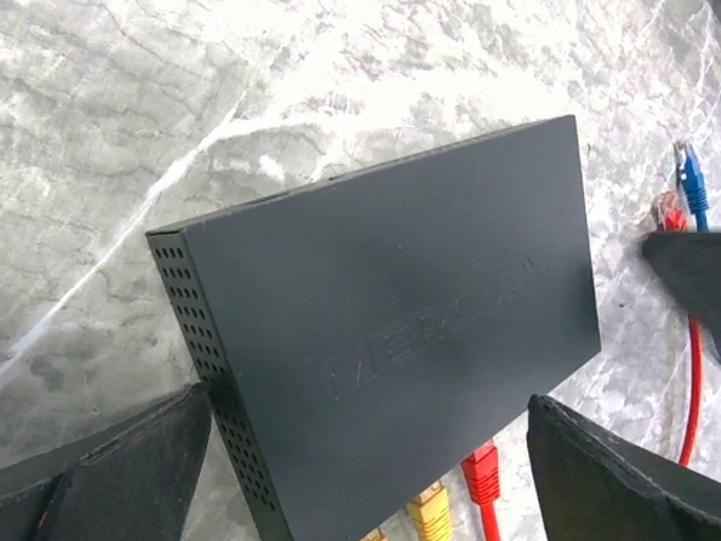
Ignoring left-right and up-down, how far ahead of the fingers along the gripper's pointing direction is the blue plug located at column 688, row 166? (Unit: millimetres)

202 mm

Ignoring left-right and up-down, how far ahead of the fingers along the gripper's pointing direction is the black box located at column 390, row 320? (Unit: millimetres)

25 mm

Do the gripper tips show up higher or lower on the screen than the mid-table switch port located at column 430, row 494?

Higher

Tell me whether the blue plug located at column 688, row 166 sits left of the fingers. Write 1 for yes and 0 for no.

0

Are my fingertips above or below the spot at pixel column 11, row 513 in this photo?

Above

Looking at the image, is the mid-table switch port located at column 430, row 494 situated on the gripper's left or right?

Right

